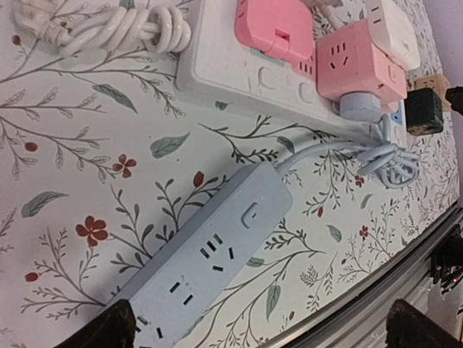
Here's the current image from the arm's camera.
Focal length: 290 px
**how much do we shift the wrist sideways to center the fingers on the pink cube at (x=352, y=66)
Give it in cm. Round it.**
7cm right

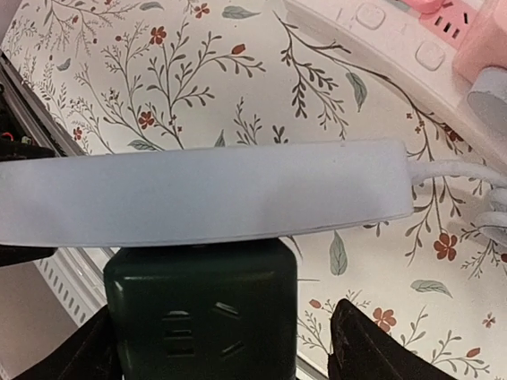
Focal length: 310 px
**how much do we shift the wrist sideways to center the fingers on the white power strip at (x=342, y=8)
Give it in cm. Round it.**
7cm right

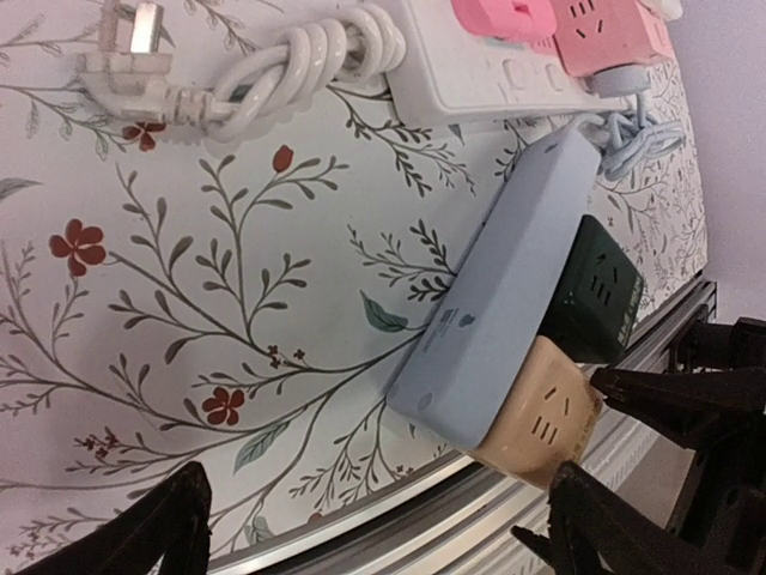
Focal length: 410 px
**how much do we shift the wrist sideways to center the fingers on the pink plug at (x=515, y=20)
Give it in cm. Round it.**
6cm right

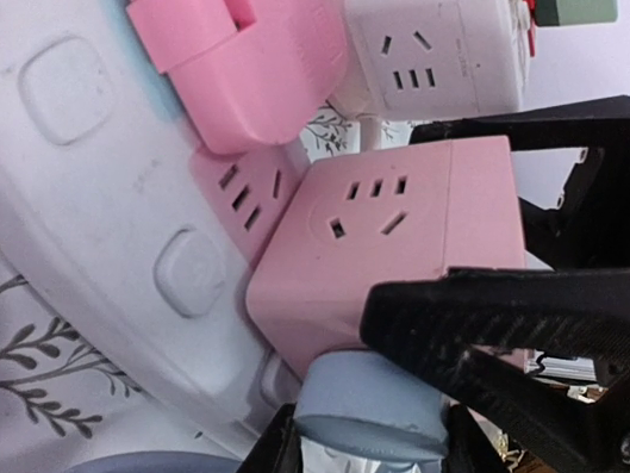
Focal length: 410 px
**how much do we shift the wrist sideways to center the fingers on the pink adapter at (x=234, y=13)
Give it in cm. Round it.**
3cm left

